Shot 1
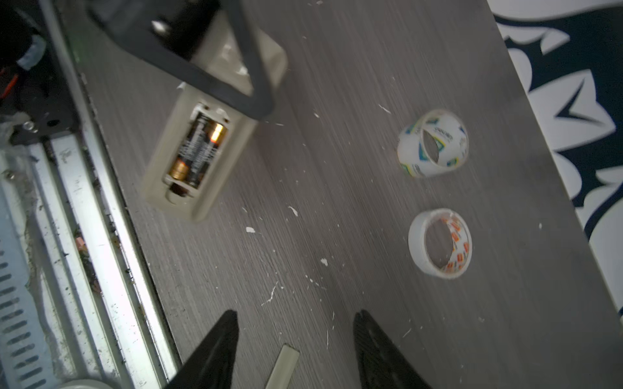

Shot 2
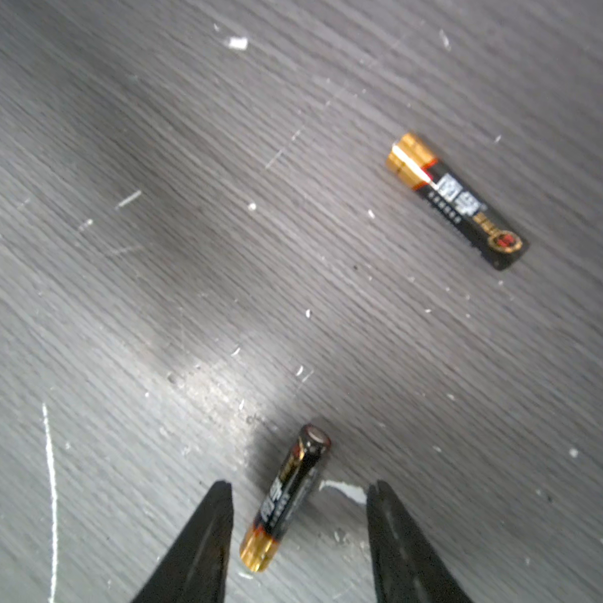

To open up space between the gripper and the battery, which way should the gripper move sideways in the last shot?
left
